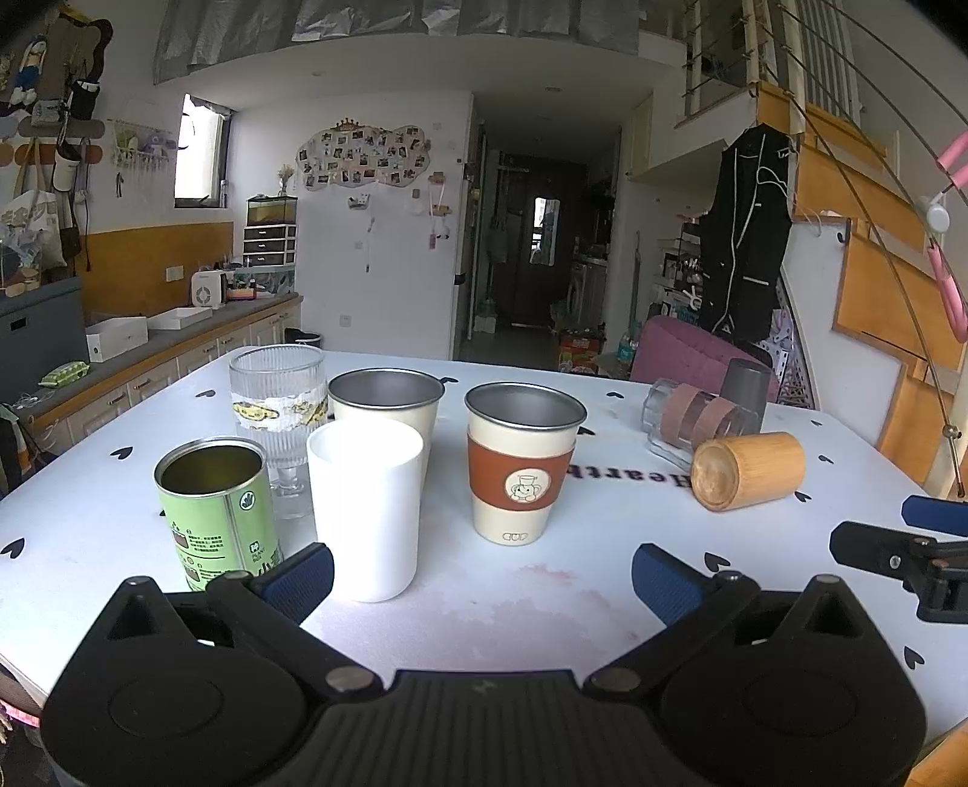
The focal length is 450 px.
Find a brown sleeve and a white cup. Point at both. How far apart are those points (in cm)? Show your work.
Brown sleeve: at (522, 464), depth ~ 28.1 cm
White cup: at (365, 506), depth ~ 21.4 cm
Gap in the image plane ~ 8.4 cm
Depth gap = 28.1 - 21.4 = 6.7 cm
Distance = sqrt(gap in the image plane**2 + depth gap**2) = sqrt(8.4**2 + 6.7**2) = 10.7 cm
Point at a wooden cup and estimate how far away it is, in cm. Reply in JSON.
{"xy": [748, 470], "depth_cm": 34.5}
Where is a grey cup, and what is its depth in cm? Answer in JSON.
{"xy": [748, 382], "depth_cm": 47.4}
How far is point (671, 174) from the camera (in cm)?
181.1
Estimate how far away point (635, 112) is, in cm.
203.6
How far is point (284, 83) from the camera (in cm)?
180.3
